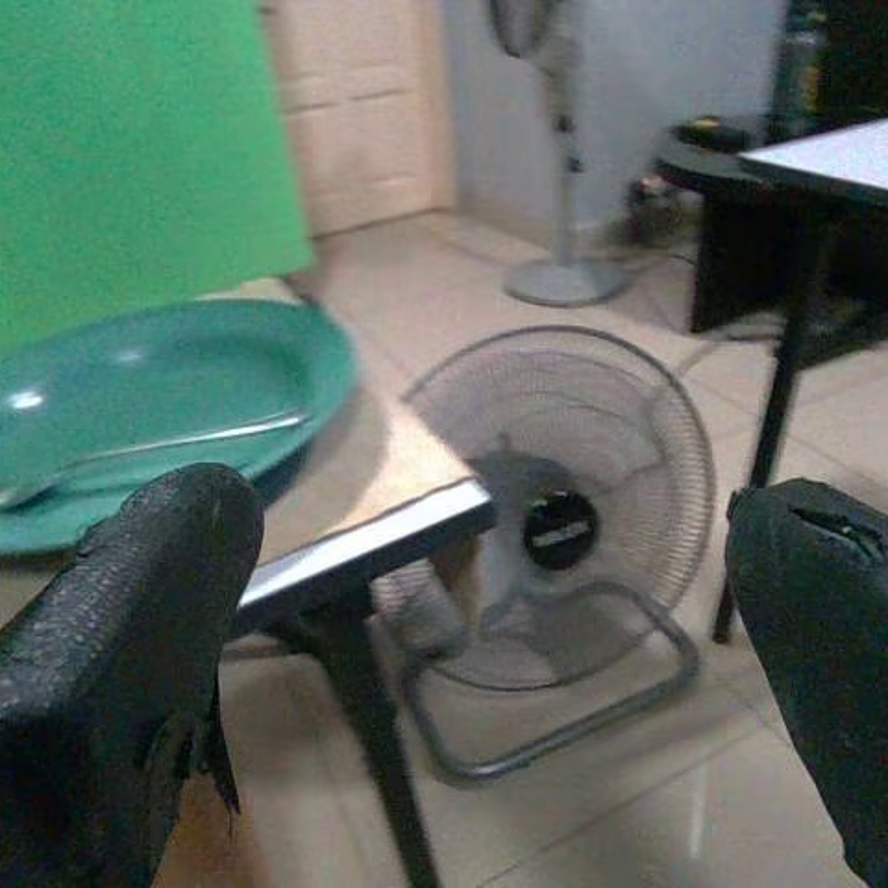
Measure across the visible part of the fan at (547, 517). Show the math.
Real size ≈ 53.2 cm
Edges: (523, 763), (566, 326)
Size in pixels = sqrt((566 - 523)^2 + (763 - 326)^2) = 439 px
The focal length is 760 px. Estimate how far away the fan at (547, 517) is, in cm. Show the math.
Distance = focal length * real size / size in pixels = 760 * 53.2 / 439 = 92.1 cm
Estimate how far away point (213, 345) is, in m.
0.441
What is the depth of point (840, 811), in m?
0.077
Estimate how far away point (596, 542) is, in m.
0.886
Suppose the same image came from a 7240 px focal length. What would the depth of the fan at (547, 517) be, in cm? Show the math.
Distance = focal length * real size / size in pixels = 7240 * 53.2 / 439 = 877.4 cm
